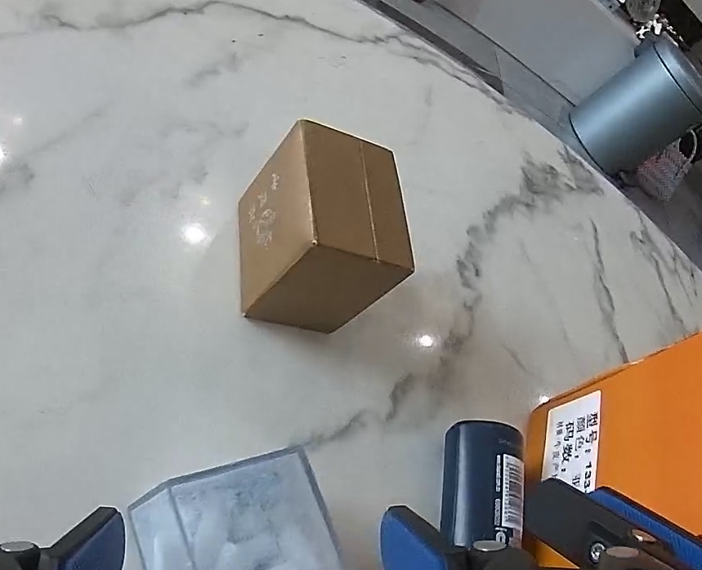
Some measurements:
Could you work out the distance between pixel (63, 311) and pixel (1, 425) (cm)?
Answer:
4.8 cm
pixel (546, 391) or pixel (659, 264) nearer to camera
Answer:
pixel (546, 391)
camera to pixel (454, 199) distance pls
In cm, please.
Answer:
36.7 cm
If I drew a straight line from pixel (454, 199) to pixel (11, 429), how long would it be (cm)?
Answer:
27.9 cm
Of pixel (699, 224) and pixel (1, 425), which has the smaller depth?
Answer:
pixel (1, 425)
